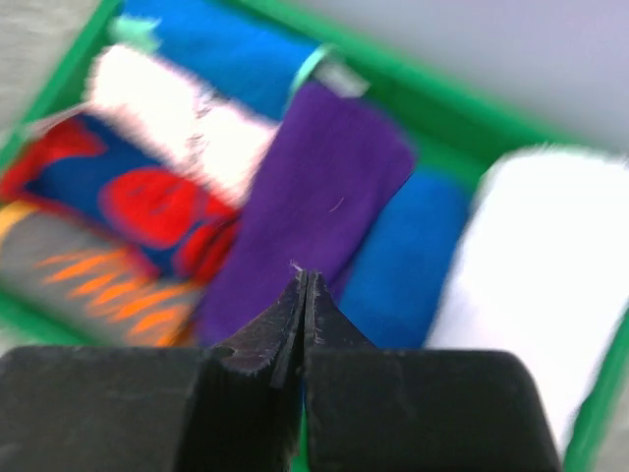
(1) Range to the thick white towel at column 531, row 256? Answer in a sentence. If it isn't there, say "n/a".
Solution: The thick white towel at column 531, row 256 sits 7.8 inches from the camera.
(2) Say the depth of the bright blue towel at column 403, row 256. Answer in a sentence. If it isn't there, say "n/a".
Solution: Seen from the camera, the bright blue towel at column 403, row 256 lies at a depth of 8.5 inches.
(3) Checking: how far is the spot at column 116, row 311 from my camera right now? Answer in a sentence.
Solution: The range from the camera to the spot at column 116, row 311 is 8.3 inches.
(4) Point to a red-and-blue roll. If it isn't there, say "n/a".
Solution: column 138, row 197
(5) How far would I have to move to get from the spot at column 498, row 158 to the deep-purple towel at column 314, row 206 in a straight line? Answer in a sentence. If it isn't there, say "n/a".
Solution: The 3D distance between the spot at column 498, row 158 and the deep-purple towel at column 314, row 206 comes to 5.2 inches.
(6) Camera distance of the spot at column 601, row 242? Answer in a sentence.
Solution: The camera sees the spot at column 601, row 242 at a depth of 7.6 inches.
